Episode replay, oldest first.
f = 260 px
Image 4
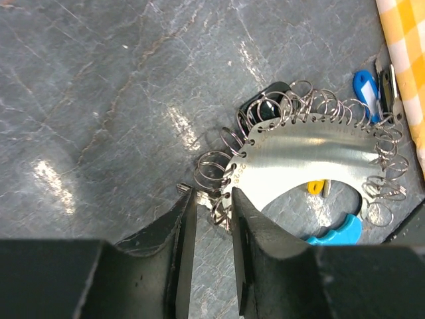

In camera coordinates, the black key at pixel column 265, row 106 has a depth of 17.5 centimeters.
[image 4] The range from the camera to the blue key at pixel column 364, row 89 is 21.4 centimeters.
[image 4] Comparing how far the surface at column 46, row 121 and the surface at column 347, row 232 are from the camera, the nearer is the surface at column 46, row 121.
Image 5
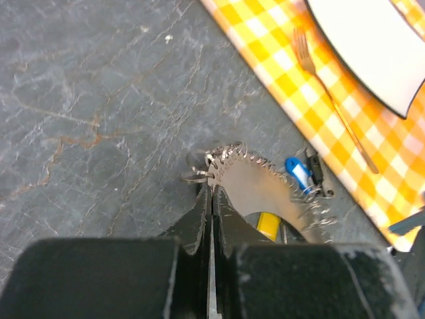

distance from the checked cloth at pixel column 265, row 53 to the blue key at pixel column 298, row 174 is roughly 14.7 centimeters
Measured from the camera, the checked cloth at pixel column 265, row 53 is 30.7 centimeters away.
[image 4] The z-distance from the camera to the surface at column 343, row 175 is 21.0 centimeters.
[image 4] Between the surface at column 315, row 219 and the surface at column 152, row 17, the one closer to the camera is the surface at column 152, row 17.
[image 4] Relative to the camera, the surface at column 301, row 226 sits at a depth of 20.7 centimeters.
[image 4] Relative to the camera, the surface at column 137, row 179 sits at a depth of 15.0 centimeters.
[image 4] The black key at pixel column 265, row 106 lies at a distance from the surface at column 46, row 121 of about 12.8 centimeters.
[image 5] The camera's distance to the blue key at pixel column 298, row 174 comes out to 28.4 centimeters.
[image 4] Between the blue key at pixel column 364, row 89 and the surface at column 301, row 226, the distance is 12.5 centimeters.
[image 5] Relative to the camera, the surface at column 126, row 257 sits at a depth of 3.2 centimeters.
